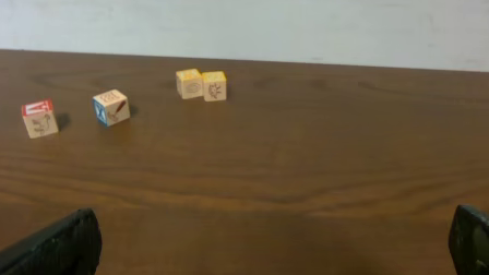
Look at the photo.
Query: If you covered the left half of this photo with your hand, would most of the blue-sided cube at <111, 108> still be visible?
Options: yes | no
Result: no
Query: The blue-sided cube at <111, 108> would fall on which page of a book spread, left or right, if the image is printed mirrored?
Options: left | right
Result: right
